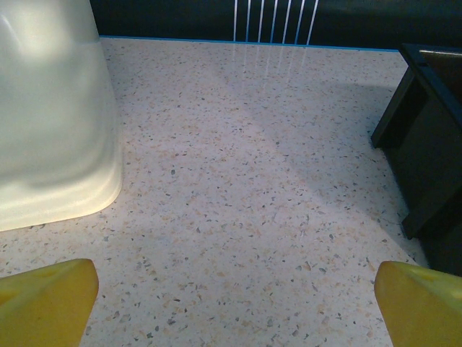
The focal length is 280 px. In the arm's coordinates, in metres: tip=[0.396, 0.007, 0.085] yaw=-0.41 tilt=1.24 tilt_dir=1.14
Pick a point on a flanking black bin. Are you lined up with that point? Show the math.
Flanking black bin: pixel (417, 133)
Spot straight below the gripper: (226, 337)
Offset right in the picture ≈ 0.130 m
Offset up in the picture ≈ 0.119 m
Picture right, in the arm's axes = (cos(yaw), sin(yaw)) = (cos(-0.41), sin(-0.41)) = (0.917, -0.399)
Picture up, in the arm's axes = (-sin(yaw), cos(yaw)) = (0.399, 0.917)
Move = offset right × picture right + offset up × picture up = 0.130 × (0.917, -0.399) + 0.119 × (0.399, 0.917) = (0.167, 0.057) m
New position = tip + move = (0.396, 0.007) + (0.167, 0.057) = (0.563, 0.064) m
Length of the move = √(0.167² + 0.057²) = 0.176 m
Lined up (within 0.02 m)? 0.176 ≥ 0.02, so no
